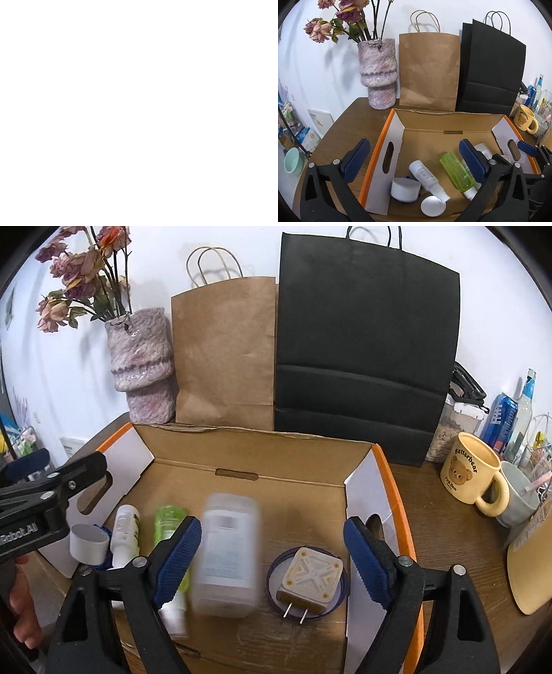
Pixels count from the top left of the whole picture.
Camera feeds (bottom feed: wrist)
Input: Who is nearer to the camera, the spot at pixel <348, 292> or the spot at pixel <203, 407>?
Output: spot at pixel <348, 292>
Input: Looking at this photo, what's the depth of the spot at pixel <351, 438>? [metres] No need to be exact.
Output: 0.30
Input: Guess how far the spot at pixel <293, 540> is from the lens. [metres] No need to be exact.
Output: 0.20
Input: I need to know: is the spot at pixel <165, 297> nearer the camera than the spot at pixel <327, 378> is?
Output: no
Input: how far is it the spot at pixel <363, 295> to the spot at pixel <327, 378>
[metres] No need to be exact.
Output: 0.13
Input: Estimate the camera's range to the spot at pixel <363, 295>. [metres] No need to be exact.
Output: 0.18
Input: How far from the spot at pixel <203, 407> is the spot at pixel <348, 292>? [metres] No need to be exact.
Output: 0.30
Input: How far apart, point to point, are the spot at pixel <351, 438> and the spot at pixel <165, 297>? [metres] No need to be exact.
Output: 0.45
